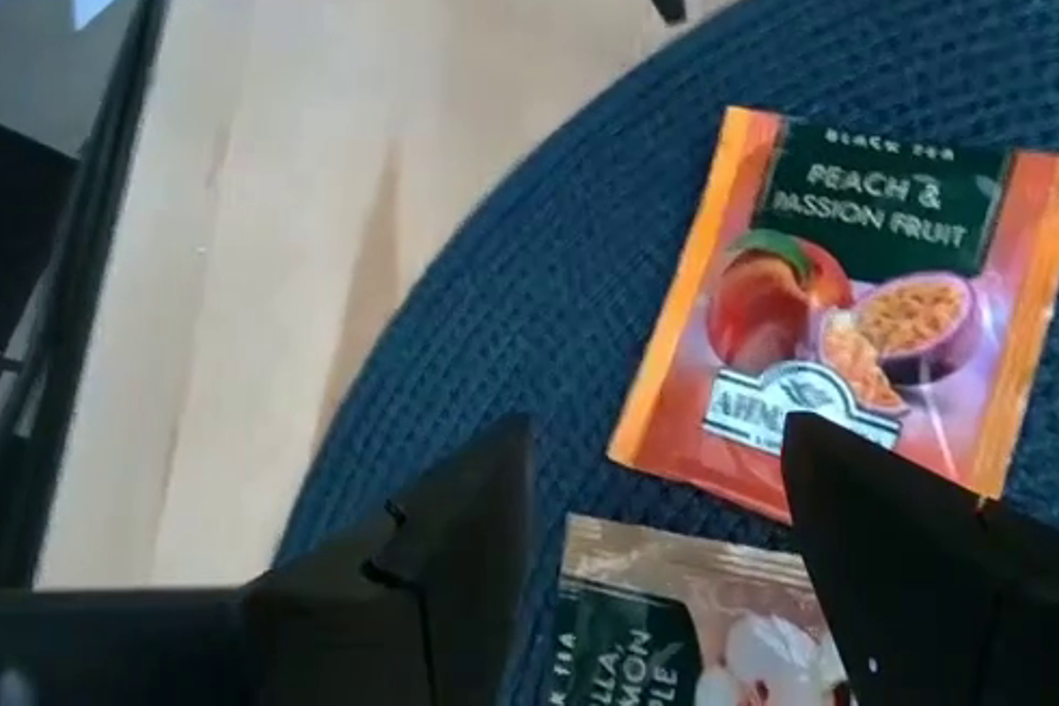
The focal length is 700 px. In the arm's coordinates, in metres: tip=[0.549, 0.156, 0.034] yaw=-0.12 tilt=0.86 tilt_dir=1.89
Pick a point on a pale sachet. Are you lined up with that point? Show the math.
Pale sachet: pixel (680, 631)
Spot straight below the gripper: (715, 461)
Error right in the image ≈ -0.008 m
Error up in the image ≈ -0.028 m
Image right, in the arm's axes = (cos(yaw), sin(yaw)) = (cos(-0.12), sin(-0.12)) = (0.993, -0.120)
Image up, in the arm's axes = (-sin(yaw), cos(yaw)) = (0.120, 0.993)
Move = error right · image right + error up · image up = -0.008 · (0.993, -0.120) + (-0.028) · (0.120, 0.993) = (-0.011, -0.027) m
Target = tip + move = (0.549, 0.156) + (-0.011, -0.027) = (0.538, 0.129) m
Distance to move = √((-0.011)² + (-0.027)²) = 0.029 m
Lined up (within 0.02 m)? 0.029 ≥ 0.02, so no
